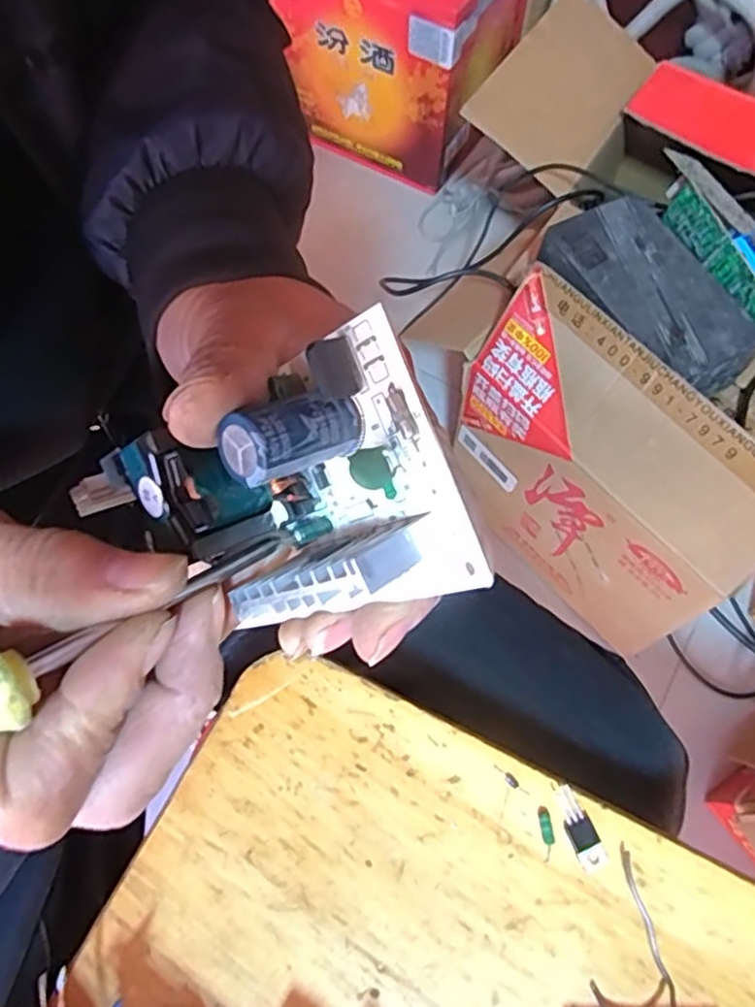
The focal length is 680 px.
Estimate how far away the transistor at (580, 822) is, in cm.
25.0
